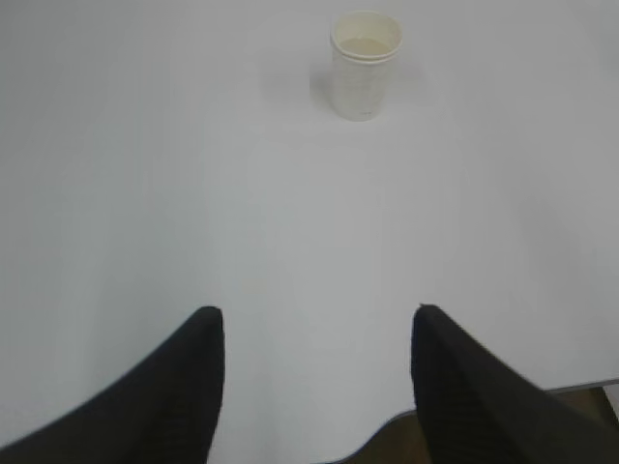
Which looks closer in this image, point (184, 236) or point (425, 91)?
point (184, 236)

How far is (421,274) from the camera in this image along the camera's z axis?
1.320 feet

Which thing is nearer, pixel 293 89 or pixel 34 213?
pixel 34 213

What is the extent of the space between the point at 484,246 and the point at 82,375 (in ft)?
1.108

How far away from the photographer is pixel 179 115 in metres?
0.509

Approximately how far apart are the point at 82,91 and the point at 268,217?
0.270 meters

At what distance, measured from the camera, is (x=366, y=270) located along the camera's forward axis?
1.325ft

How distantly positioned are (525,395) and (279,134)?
0.437 m

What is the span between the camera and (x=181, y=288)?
15.46 inches

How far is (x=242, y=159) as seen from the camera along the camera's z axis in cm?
47.5

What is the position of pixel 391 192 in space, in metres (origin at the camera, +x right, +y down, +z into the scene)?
(0.078, -0.022, 0.453)

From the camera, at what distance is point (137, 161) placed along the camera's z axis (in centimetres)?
47.2

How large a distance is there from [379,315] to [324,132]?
0.208m

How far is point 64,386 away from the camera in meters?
0.347

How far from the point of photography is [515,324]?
0.377 m

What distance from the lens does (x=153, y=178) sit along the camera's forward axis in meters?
0.460

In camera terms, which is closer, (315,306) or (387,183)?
(315,306)

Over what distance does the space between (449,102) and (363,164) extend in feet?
0.438

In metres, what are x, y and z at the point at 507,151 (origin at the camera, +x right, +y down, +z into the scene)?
(0.200, -0.066, 0.484)

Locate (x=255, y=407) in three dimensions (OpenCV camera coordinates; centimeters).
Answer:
(-3.8, 13.6, 34.0)

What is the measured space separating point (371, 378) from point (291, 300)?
0.087 meters
